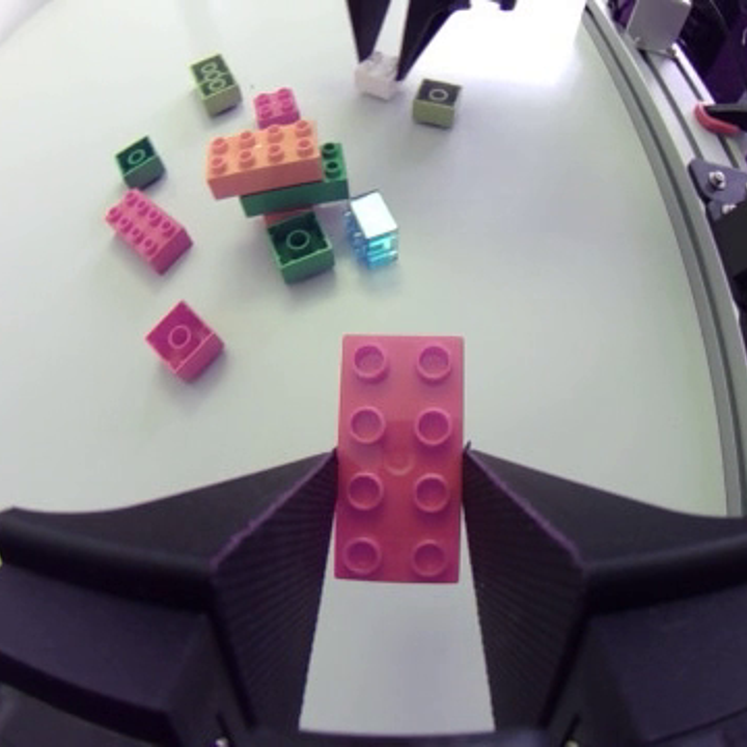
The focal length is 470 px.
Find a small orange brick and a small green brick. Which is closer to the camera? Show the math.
Small orange brick: pixel (258, 158), depth ≈ 23.3 cm
Small green brick: pixel (303, 252), depth ≈ 26.1 cm
Compare the depths: 23.3 < 26.1
Closer to the camera: small orange brick
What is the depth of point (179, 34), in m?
0.394
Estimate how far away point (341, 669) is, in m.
0.192
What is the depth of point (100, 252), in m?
0.282
